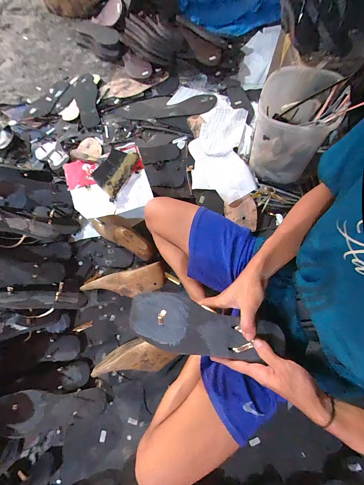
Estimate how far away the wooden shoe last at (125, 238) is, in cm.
67.9
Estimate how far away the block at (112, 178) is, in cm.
65.3
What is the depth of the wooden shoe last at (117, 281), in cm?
64.5
